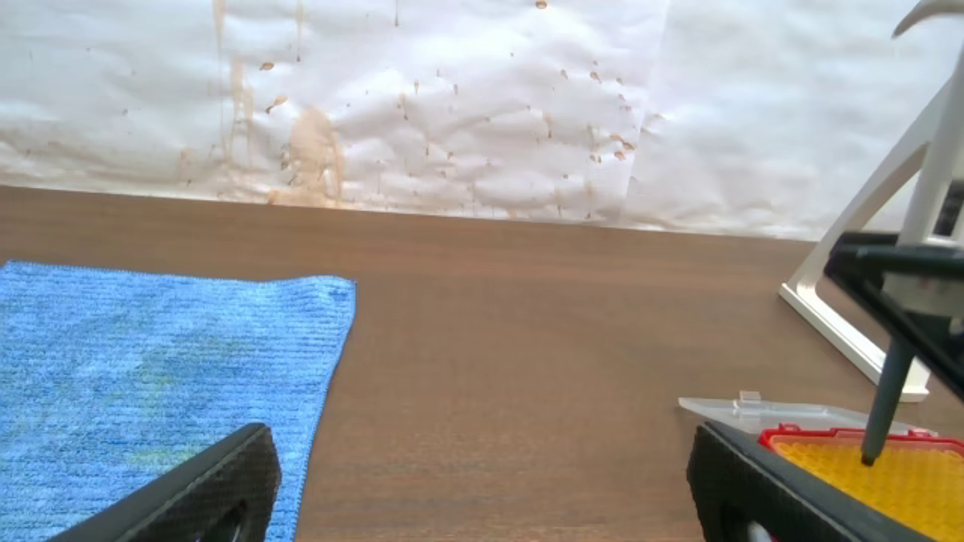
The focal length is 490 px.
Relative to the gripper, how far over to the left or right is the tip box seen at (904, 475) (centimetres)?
right: 22.2

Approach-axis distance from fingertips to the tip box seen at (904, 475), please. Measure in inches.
4.9

